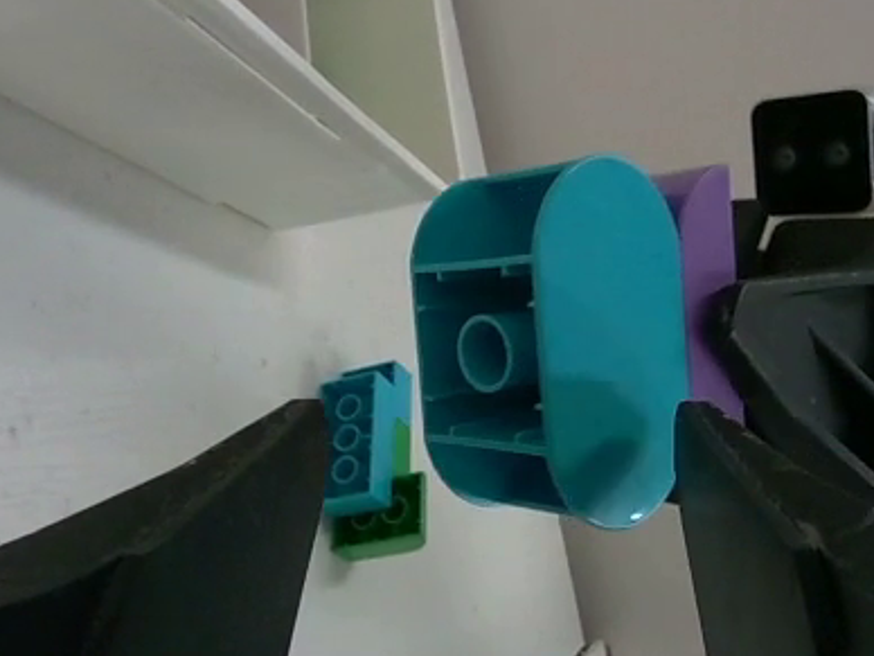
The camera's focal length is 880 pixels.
**Sweeping a ruler's edge top-to-bottom across the picture, which object does it meet first, the purple lego near 699,194 or the green brick near 393,533?**
the purple lego

**Facing the lens head-on, would the purple lego near 699,194 be off to your right or left?**
left

**Suppose the picture is drawn on a screen starting at its top row. Which shows up first, the purple lego near 699,194 or the green brick near 393,533?**
the purple lego

**Hit the purple lego near 699,194 sideways toward the nearest side edge of the frame. Which way is that, left or right?**
right

**Would the purple lego near 699,194 need a longer hook than the green brick near 393,533 to pull it in to the camera?**
no

